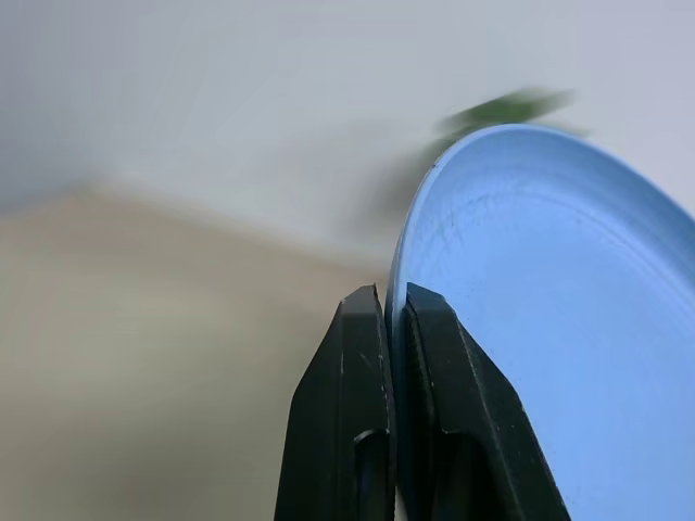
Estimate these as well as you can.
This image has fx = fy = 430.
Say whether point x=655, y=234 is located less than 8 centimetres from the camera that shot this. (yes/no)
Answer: No.
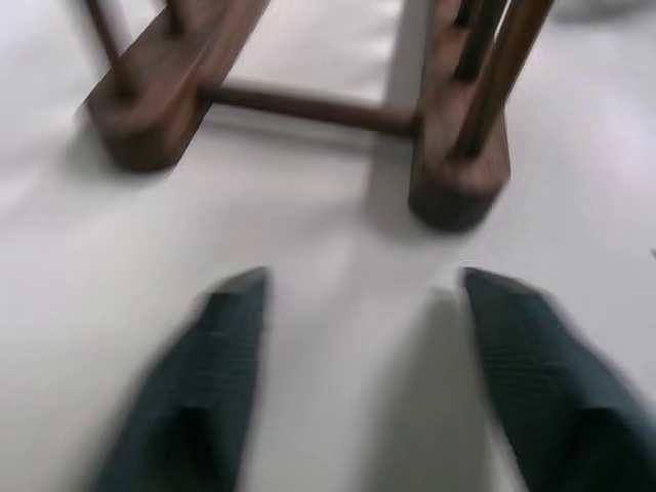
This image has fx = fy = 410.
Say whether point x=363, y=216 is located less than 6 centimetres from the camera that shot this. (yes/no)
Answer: No.
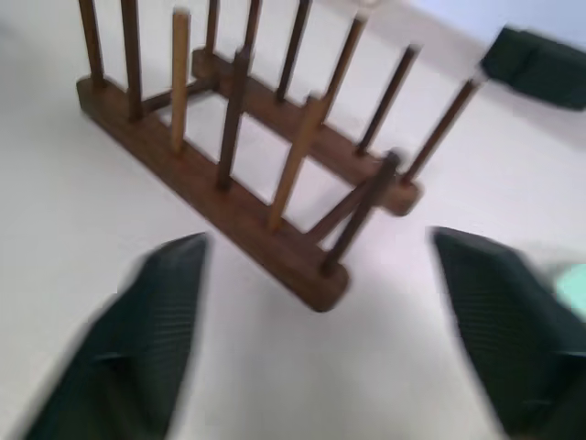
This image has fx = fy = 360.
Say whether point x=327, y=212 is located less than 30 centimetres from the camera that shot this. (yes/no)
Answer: Yes.
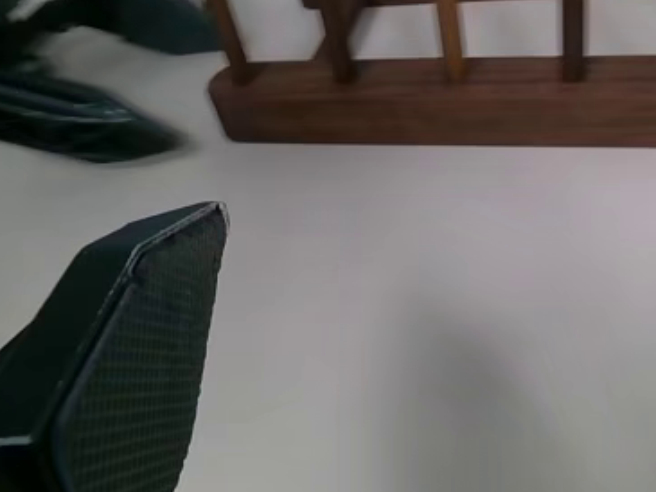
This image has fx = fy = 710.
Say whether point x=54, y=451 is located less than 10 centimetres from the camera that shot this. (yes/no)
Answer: Yes.
